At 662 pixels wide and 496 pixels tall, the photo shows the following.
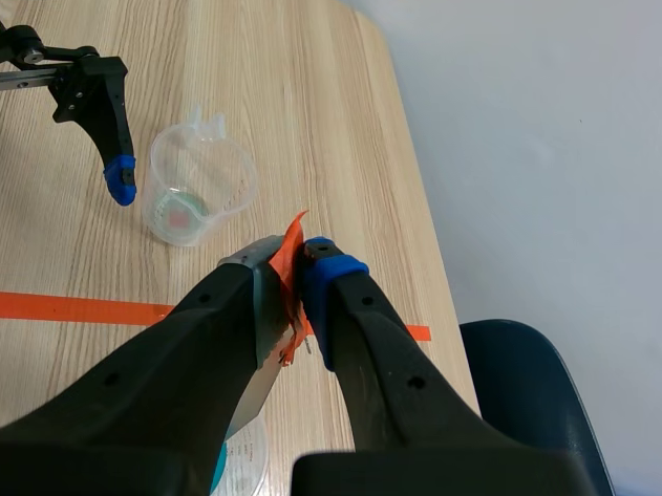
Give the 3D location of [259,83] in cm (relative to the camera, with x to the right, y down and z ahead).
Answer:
(-10.0, -23.1, 57.3)

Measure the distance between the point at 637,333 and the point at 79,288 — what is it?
4.161ft

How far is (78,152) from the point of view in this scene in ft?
1.282

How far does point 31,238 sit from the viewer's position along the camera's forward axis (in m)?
0.339

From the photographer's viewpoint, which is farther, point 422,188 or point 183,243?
point 422,188

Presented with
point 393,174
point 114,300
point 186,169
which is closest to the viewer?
point 114,300

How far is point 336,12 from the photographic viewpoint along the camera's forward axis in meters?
0.776

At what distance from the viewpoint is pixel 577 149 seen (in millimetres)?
838

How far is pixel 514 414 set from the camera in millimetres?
545

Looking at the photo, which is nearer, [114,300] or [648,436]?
[114,300]

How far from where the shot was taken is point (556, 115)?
81.4 cm

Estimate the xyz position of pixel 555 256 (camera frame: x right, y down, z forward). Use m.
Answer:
(0.567, 0.021, 1.022)

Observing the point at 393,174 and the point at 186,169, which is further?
the point at 393,174

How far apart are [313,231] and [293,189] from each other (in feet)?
0.198

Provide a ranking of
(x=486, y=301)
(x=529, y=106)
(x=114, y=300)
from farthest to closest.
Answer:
(x=486, y=301) > (x=529, y=106) > (x=114, y=300)

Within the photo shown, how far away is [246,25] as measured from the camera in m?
0.610

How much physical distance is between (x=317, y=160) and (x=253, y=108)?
0.360ft

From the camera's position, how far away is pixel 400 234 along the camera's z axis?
1.966 ft

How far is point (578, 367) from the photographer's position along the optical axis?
1230 millimetres

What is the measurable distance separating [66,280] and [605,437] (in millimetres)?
1686

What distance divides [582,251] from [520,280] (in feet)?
0.597

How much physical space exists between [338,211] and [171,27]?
0.322 meters

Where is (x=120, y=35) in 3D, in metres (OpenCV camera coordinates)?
(-0.247, -0.250, 0.475)
